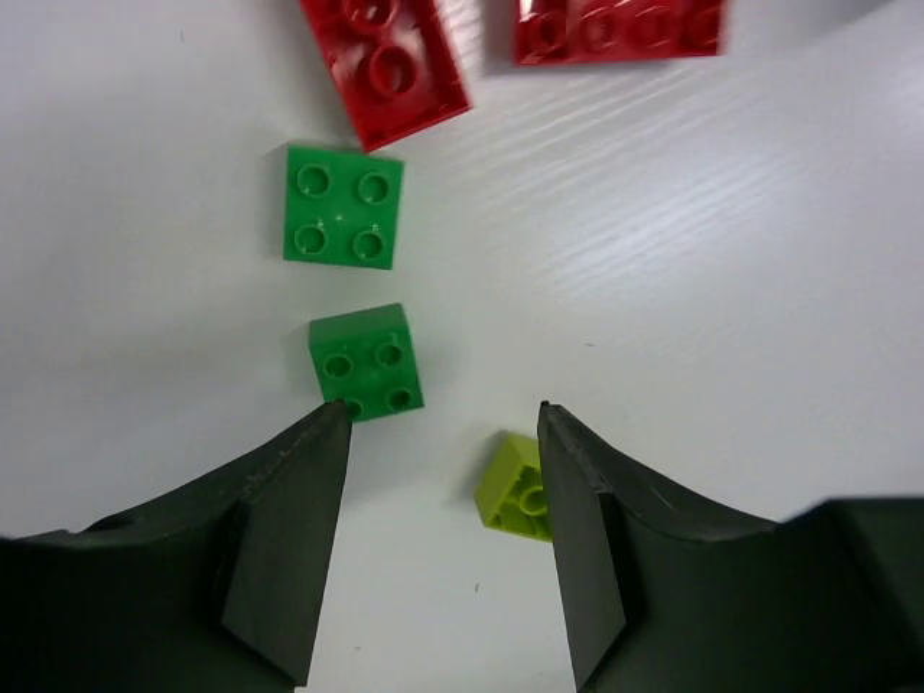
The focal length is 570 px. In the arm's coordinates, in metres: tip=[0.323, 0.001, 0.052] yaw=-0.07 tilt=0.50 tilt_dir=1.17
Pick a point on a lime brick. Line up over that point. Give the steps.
Lime brick: at (508, 494)
Spot straight below the gripper: (419, 340)
Error right in the picture ≈ 0.030 m
Error up in the picture ≈ -0.058 m
Picture right, in the arm's axes = (cos(yaw), sin(yaw)) = (cos(-0.07), sin(-0.07)) = (0.998, -0.070)
Picture up, in the arm's axes = (-sin(yaw), cos(yaw)) = (0.070, 0.998)
Move = error right * picture right + error up * picture up = 0.030 * (0.998, -0.070) + (-0.058) * (0.070, 0.998) = (0.026, -0.060) m
New position = tip + move = (0.323, 0.001) + (0.026, -0.060) = (0.349, -0.059) m
Length of the move = sqrt(0.026^2 + (-0.060)^2) = 0.065 m
Lined up to begin with (within 0.02 m)? 0.065 >= 0.02, so no
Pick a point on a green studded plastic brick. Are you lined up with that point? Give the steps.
Green studded plastic brick: at (341, 195)
Spot straight below the gripper: (419, 340)
Error right in the picture ≈ -0.022 m
Error up in the picture ≈ 0.053 m
Picture right, in the arm's axes = (cos(yaw), sin(yaw)) = (cos(-0.07), sin(-0.07)) = (0.998, -0.070)
Picture up, in the arm's axes = (-sin(yaw), cos(yaw)) = (0.070, 0.998)
Move = error right * picture right + error up * picture up = -0.022 * (0.998, -0.070) + 0.053 * (0.070, 0.998) = (-0.018, 0.054) m
New position = tip + move = (0.323, 0.001) + (-0.018, 0.054) = (0.305, 0.055) m
Length of the move = sqrt((-0.018)^2 + 0.054^2) = 0.057 m
Lined up (within 0.02 m)? 0.057 >= 0.02, so no
